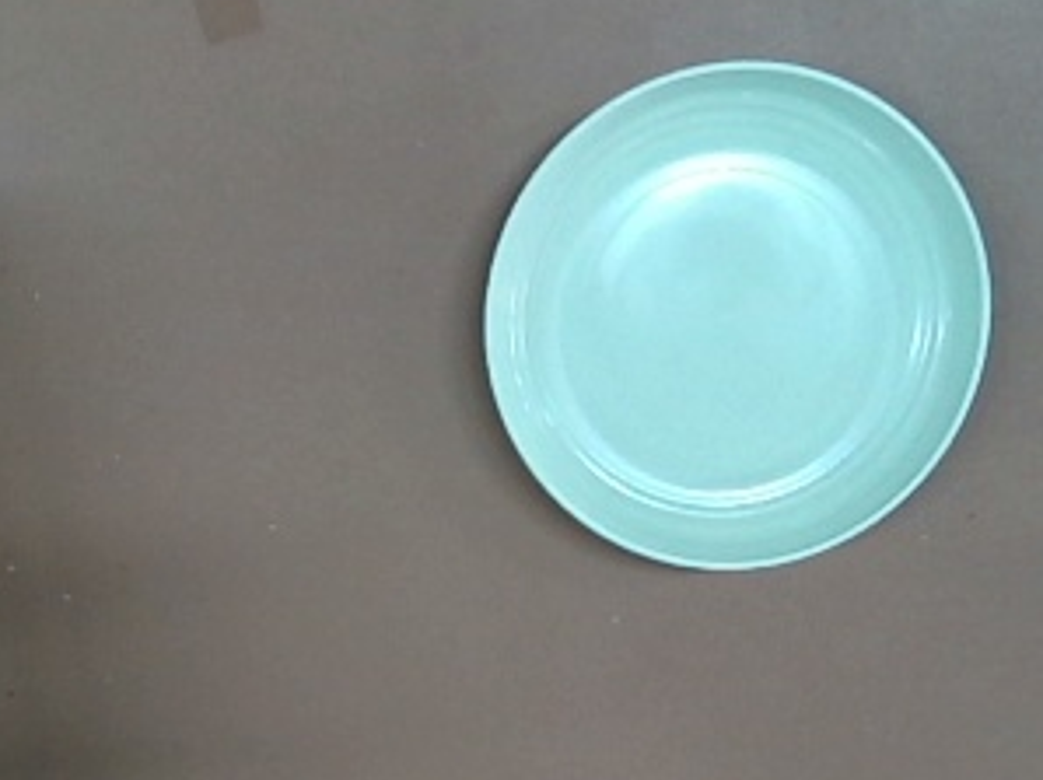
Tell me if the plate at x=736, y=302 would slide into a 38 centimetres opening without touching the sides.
Yes.

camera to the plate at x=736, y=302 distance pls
It's 54.7 centimetres away.

